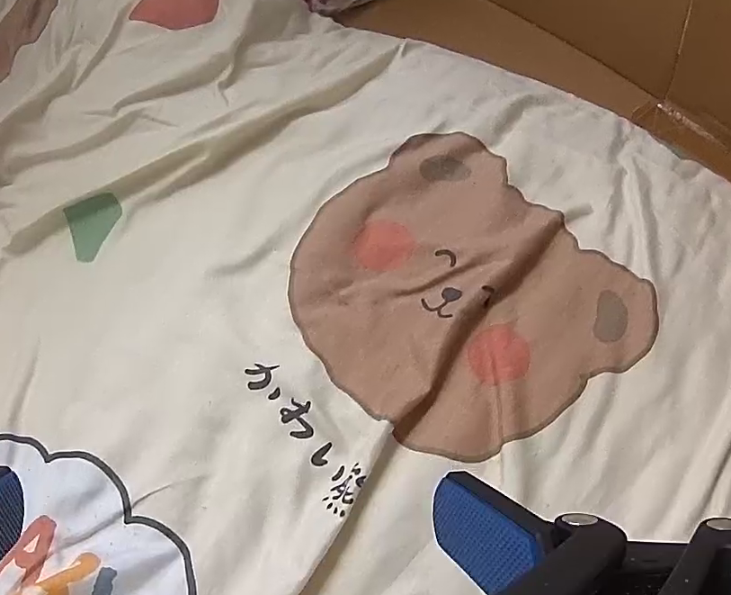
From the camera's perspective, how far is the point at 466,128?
0.451 meters

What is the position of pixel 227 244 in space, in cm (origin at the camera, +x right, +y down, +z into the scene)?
(-8.2, -3.2, 40.1)

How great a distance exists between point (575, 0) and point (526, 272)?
0.299 m

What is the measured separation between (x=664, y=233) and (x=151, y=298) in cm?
31.7

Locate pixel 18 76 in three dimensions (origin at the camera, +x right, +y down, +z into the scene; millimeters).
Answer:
(-289, -194, 501)

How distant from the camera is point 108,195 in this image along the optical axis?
42.7cm

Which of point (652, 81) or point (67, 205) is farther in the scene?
point (652, 81)

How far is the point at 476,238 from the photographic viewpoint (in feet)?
1.289

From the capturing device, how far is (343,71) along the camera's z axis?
0.486 metres

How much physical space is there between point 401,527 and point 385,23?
454mm

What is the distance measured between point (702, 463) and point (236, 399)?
0.802 feet

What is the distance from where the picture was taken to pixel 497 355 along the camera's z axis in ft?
1.145

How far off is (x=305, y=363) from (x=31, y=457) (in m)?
0.154

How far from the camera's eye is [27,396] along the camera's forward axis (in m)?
0.341

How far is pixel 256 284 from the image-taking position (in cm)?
38.1

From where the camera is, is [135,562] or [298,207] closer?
[135,562]

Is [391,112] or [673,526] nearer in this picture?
[673,526]

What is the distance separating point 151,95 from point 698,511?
0.451 meters

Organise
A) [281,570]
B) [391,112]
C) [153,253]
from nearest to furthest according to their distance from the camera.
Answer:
[281,570] < [153,253] < [391,112]

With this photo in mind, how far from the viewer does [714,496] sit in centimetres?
29.7

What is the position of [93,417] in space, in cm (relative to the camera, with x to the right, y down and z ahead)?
(-14.3, 6.3, 33.2)

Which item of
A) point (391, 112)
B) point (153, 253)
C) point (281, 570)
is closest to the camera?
point (281, 570)

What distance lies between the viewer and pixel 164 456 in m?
0.319
